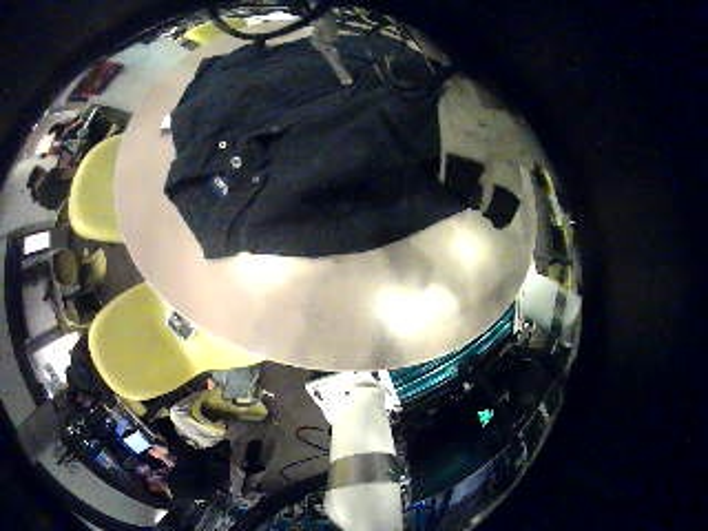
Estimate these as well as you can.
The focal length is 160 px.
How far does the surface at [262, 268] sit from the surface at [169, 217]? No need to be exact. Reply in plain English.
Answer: I get 161 millimetres.
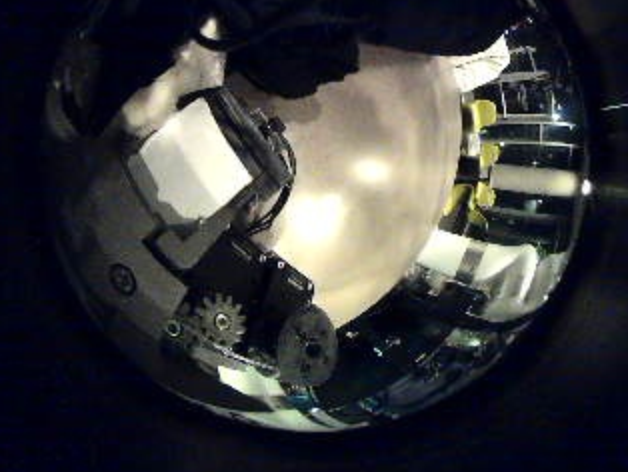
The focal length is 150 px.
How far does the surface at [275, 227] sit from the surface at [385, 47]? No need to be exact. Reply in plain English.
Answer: I get 202 millimetres.
